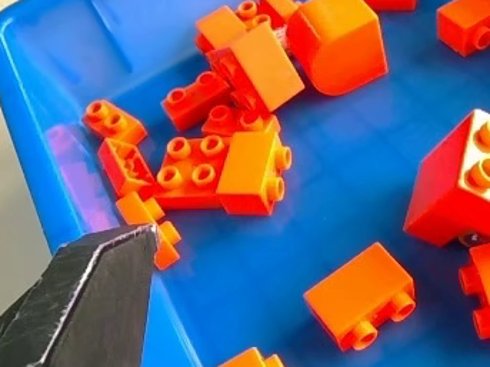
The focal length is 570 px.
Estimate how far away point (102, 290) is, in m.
0.075
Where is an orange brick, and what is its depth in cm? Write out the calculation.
Position in the image: (370, 290)
Opposite edges: (325, 327), (402, 269)
Apparent size = sqrt((402 - 325)^2 + (327 - 269)^2) = 96 px
True size ≈ 3.0 cm
Depth = focal length * true size / apparent size = 570 * 3.0 / 96 = 17.8 cm
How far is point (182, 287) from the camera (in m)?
0.206
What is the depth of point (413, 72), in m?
0.238
